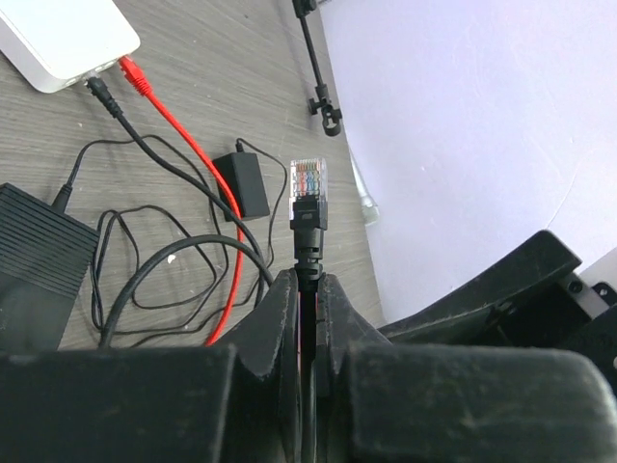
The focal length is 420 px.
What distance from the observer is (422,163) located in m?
0.818

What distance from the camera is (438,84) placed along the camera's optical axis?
0.798 meters

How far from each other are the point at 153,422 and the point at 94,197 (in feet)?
1.091

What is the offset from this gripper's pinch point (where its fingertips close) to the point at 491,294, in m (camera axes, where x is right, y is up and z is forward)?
(0.085, -0.010, 0.040)

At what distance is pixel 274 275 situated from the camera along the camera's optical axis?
1.692ft

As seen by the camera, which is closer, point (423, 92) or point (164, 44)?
point (164, 44)

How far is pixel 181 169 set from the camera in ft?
1.352

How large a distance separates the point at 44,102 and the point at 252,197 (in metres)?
0.208

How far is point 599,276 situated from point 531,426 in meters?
0.202

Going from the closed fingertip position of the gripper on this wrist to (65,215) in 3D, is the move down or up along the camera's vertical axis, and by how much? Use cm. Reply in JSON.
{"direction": "up", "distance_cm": 2.9}

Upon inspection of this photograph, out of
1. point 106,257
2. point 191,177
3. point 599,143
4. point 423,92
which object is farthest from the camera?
point 423,92

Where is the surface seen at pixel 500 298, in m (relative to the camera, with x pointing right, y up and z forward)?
(0.087, -0.030, 0.187)

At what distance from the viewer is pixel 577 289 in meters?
0.192

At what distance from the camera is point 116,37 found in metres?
0.339

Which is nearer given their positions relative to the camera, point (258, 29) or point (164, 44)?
point (164, 44)

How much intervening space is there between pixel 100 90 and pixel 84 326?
17.9 cm

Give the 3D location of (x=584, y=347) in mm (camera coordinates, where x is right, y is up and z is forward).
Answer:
(117, -49, 173)

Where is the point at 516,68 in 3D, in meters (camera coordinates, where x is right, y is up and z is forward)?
(0.370, 0.291, 0.734)

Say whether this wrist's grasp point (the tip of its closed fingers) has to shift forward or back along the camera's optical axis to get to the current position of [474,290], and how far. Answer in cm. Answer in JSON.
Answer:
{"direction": "forward", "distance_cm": 4.3}

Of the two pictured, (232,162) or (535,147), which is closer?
(232,162)

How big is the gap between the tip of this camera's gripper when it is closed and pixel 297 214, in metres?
0.026

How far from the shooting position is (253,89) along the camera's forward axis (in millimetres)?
565

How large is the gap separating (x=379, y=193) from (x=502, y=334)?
2.201ft

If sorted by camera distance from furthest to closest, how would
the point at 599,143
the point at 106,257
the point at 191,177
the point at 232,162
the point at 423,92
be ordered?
the point at 423,92
the point at 599,143
the point at 232,162
the point at 191,177
the point at 106,257

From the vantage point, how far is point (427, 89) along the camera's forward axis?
0.808 m

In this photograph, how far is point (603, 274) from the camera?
0.191 meters

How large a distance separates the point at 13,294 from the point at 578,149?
0.795 metres
